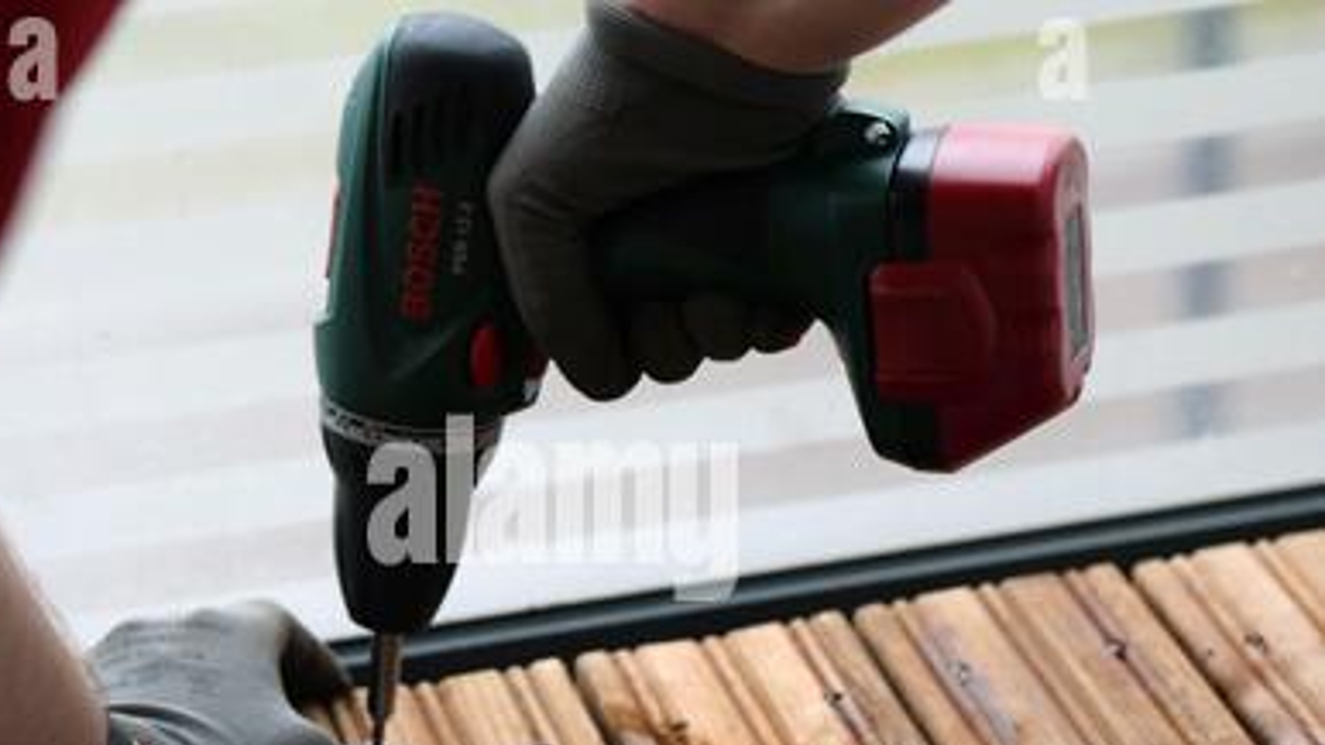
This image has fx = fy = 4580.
Q: I want to know how far the cordless drill is from the camera. Report lengths in metres.
A: 1.40 m
Q: What is the depth value of the surface at (x=358, y=152) (metres)?
A: 1.45 m
Q: Range to the surface at (x=269, y=506) (metres)?
A: 1.67 m
Q: how far away is the surface at (x=355, y=468) from the camera in this shot
Report lengths in metres.
A: 1.48 m
